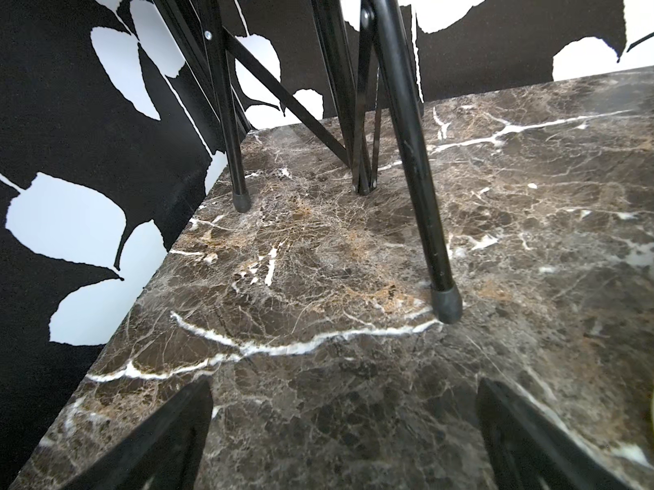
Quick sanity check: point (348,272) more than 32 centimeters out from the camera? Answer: No
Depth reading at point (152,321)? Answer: 25.0 centimeters
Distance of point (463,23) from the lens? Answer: 30.9 centimeters
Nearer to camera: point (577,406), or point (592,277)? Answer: Point (577,406)
